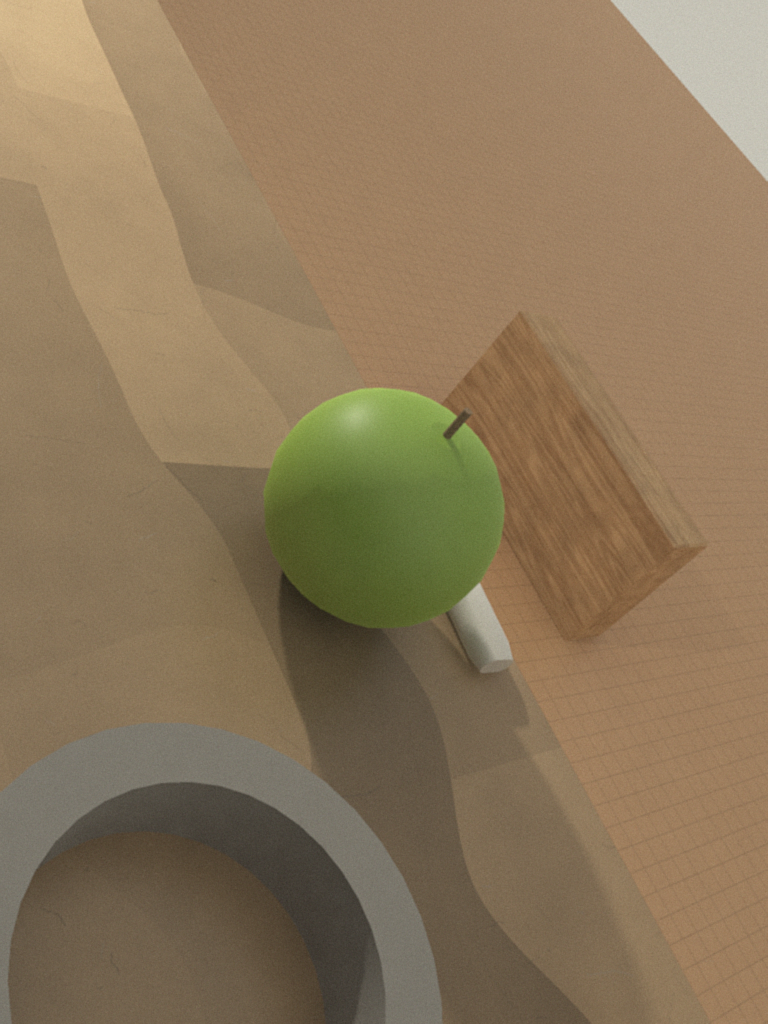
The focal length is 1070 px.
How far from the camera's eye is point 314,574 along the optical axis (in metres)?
0.280

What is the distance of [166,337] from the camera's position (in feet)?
1.147

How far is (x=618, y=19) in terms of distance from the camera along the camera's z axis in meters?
5.344

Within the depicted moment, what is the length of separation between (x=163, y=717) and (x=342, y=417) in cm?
8.9

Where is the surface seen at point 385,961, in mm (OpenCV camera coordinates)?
(0, 93, 220)

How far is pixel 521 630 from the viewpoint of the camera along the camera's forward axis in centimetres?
179.5

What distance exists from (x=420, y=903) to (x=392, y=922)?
0.128ft

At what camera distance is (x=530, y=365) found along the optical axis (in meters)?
1.889

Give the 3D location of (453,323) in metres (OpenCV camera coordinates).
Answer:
(0.153, -0.415, 2.350)

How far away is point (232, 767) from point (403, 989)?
0.057 metres

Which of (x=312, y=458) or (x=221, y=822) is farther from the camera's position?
(x=312, y=458)

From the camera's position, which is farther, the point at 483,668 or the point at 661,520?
the point at 661,520

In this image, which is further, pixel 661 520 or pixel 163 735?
pixel 661 520

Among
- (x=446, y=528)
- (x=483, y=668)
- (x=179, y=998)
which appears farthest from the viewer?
(x=483, y=668)

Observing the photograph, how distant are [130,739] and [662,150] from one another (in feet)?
14.530

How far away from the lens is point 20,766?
0.753 ft

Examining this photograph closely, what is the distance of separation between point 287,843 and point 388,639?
0.306ft

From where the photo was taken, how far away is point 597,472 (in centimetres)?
178.3

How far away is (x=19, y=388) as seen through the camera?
0.299 metres

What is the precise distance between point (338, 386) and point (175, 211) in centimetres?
9.2

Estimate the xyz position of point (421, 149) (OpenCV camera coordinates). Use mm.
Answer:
(101, -976, 2874)

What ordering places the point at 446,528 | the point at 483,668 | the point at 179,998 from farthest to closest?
the point at 483,668, the point at 446,528, the point at 179,998

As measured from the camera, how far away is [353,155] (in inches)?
102.87
